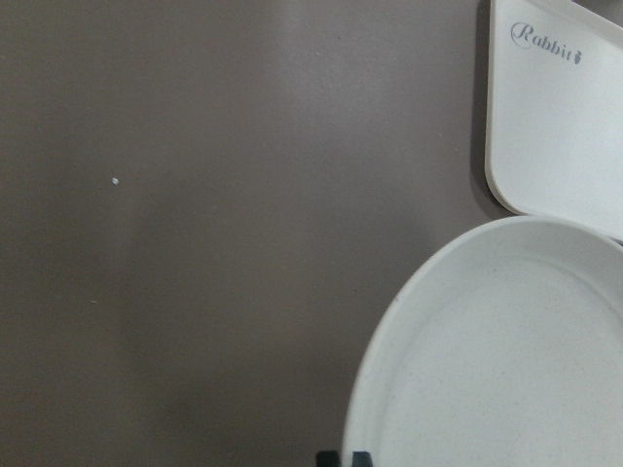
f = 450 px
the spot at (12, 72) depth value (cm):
23.7
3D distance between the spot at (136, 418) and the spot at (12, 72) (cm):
19.2
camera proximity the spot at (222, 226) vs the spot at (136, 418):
spot at (136, 418)
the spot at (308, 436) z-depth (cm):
26.2
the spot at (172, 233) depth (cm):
25.4
